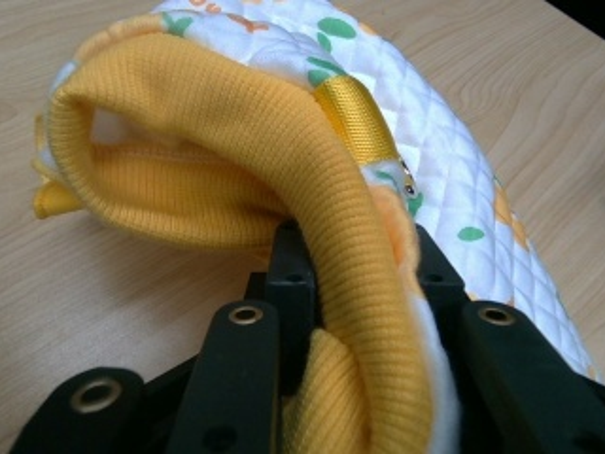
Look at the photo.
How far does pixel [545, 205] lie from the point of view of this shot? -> 24.1 centimetres from the camera.
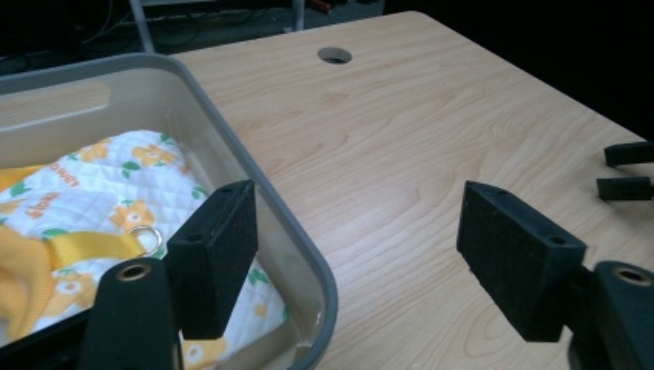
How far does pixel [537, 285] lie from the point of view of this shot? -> 6.8 centimetres from the camera.
